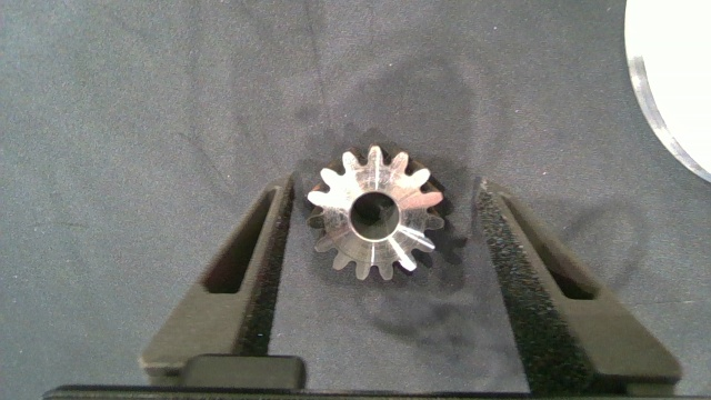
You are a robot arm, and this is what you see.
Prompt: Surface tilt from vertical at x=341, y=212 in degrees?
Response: Roughly 84°

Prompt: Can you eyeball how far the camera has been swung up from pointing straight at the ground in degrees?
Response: Roughly 12°

